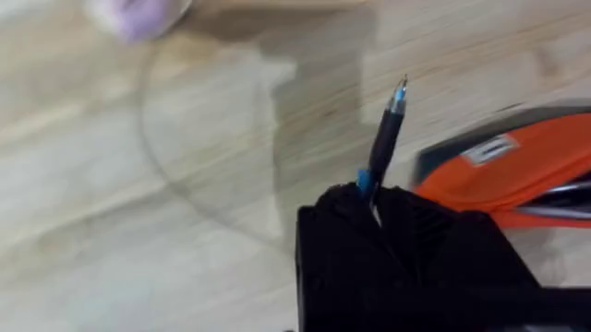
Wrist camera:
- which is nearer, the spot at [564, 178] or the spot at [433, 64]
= spot at [564, 178]
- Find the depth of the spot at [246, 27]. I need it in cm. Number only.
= 30.0
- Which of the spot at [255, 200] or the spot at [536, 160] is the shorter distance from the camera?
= spot at [536, 160]
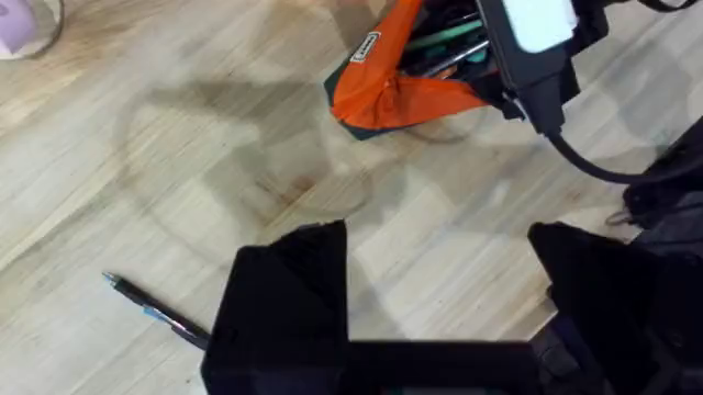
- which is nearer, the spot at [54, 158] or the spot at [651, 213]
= spot at [54, 158]
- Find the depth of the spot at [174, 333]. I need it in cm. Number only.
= 43.6
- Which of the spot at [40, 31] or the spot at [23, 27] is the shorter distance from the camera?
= spot at [23, 27]
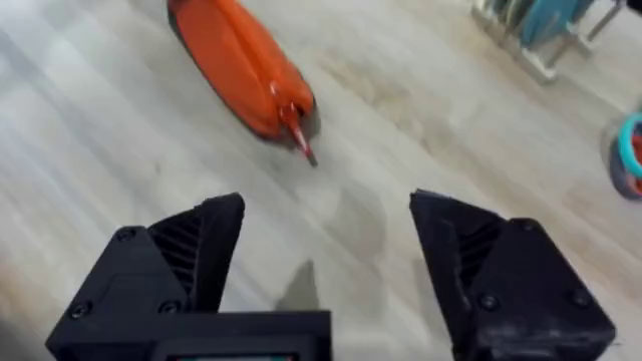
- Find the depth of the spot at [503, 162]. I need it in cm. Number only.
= 39.4
